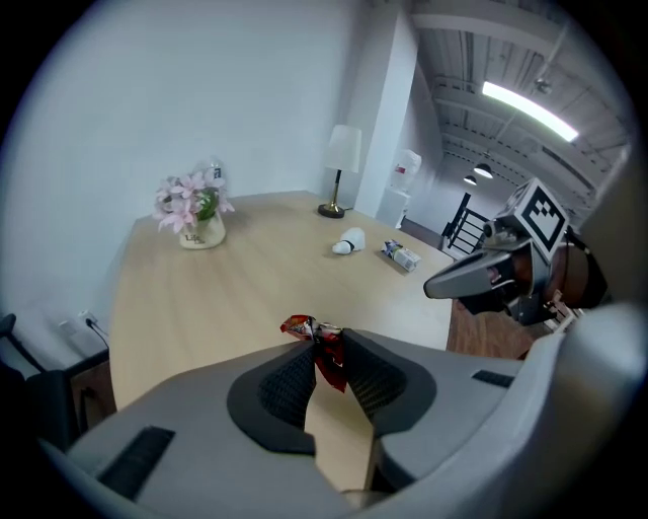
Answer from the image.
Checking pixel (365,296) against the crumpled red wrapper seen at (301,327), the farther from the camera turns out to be pixel (365,296).
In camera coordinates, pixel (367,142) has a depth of 94.7 cm.
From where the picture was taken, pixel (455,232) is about 284.0 cm away.
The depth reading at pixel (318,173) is 106.4 cm.
